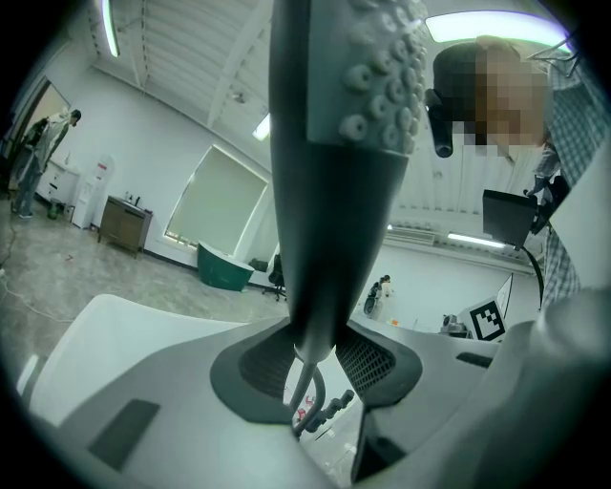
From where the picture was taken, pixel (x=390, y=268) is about 3.73 m away.
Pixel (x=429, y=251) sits 3.03 m from the camera.
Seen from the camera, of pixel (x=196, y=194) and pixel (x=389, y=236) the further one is pixel (x=389, y=236).
